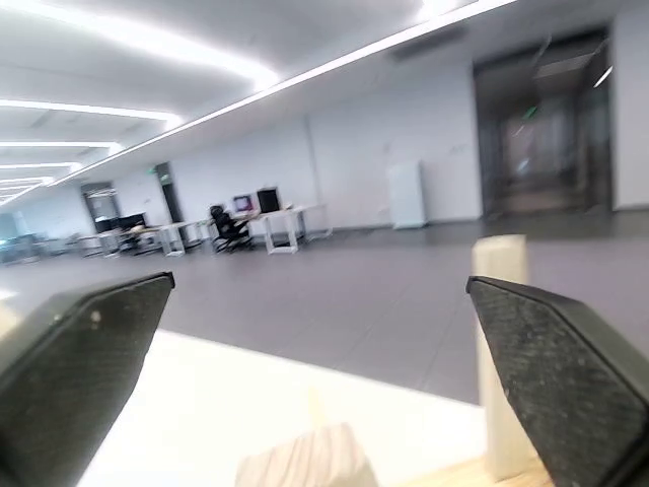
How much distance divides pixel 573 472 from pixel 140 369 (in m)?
0.099

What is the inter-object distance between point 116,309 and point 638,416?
9.8 cm

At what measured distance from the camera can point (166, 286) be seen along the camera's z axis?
94 millimetres

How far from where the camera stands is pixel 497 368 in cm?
8.3

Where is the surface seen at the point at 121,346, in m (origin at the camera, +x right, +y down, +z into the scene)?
(-0.047, 0.020, 0.072)

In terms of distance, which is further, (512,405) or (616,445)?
(512,405)

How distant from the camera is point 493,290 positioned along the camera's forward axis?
8.5cm

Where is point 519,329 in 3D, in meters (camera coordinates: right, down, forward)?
(0.046, 0.016, 0.073)

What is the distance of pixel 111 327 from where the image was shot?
0.069 m

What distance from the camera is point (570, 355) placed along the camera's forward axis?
58mm

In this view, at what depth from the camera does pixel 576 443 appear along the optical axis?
5.6 centimetres

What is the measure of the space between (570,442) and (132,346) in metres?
0.097

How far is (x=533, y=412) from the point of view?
0.068 m

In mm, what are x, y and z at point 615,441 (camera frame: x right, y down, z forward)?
(46, 29, 48)

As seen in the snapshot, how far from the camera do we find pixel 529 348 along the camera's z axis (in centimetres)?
6.9

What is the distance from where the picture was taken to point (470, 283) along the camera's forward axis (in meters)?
0.099

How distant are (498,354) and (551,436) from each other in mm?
22

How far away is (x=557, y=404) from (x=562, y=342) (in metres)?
0.013

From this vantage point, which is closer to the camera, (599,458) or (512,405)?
(599,458)
